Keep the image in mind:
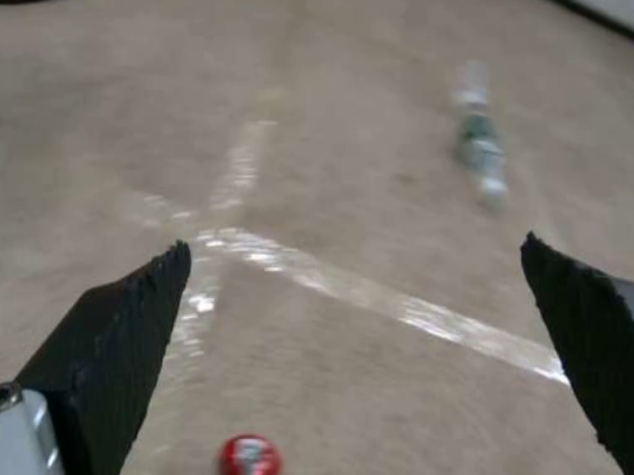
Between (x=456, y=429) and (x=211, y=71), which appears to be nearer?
(x=456, y=429)

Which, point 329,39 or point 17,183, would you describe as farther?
point 329,39

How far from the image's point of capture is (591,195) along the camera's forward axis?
874mm

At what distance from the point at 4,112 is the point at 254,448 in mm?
464

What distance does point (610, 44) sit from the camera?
1906 mm

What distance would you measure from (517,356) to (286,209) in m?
0.338

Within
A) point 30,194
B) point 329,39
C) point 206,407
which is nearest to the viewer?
point 206,407

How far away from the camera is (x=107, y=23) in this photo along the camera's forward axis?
71.4 centimetres

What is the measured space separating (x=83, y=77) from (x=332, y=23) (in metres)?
0.602

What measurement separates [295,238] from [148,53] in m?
0.376

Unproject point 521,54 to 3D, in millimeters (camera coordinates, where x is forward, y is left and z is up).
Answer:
(1347, -670, 448)

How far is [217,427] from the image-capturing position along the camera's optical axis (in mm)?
369

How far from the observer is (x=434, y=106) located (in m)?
0.910

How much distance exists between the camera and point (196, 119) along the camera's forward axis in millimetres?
632

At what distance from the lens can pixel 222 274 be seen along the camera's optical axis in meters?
0.472

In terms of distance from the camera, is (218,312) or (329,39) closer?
(218,312)

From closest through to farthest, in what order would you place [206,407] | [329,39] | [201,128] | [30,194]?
1. [206,407]
2. [30,194]
3. [201,128]
4. [329,39]

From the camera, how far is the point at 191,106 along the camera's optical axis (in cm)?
64.5

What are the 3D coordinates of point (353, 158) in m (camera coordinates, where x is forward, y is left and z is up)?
(0.691, -0.062, 0.099)

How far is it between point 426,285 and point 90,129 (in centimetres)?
47.3

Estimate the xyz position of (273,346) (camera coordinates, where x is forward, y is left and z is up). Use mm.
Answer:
(434, 45, -87)

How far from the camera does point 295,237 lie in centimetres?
54.1

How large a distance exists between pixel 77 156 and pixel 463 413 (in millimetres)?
513
